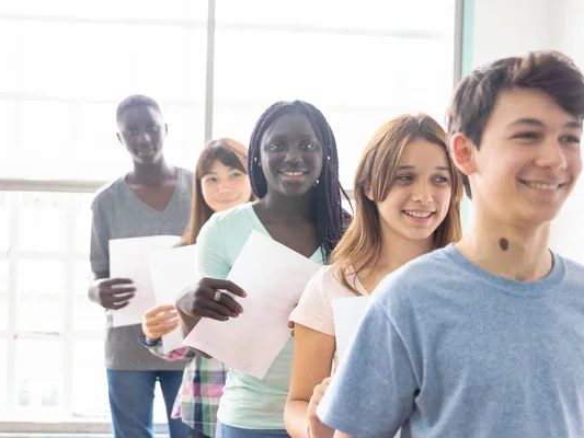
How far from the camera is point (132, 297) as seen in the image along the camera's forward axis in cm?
236

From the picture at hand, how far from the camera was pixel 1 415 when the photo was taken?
341 cm

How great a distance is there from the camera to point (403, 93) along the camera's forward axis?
3.60 metres

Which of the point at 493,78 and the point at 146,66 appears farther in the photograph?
the point at 146,66

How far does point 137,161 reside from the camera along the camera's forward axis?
257cm

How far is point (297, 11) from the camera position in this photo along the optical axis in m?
3.51

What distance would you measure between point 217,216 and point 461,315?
33.5 inches

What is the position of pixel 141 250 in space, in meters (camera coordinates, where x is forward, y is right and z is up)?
(2.35, -0.47, -0.10)

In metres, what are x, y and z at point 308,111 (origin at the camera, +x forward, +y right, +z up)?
(1.49, 0.03, 0.22)

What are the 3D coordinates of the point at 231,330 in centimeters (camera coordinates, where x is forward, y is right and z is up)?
(148, -12, -22)

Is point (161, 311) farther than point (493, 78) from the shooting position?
Yes

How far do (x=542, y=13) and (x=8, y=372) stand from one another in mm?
2908

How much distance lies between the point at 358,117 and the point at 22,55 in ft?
5.19

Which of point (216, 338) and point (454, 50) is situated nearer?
point (216, 338)

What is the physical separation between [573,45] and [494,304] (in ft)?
8.32

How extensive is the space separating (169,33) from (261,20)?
1.41 ft

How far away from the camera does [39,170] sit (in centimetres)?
341

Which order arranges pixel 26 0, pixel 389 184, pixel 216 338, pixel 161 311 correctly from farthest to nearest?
pixel 26 0, pixel 161 311, pixel 216 338, pixel 389 184

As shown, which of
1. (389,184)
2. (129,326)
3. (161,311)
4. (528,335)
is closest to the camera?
(528,335)

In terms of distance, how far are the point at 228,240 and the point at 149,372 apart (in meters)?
1.18

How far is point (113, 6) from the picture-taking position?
3.44m

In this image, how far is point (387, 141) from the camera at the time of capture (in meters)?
1.24

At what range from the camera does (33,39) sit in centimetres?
342
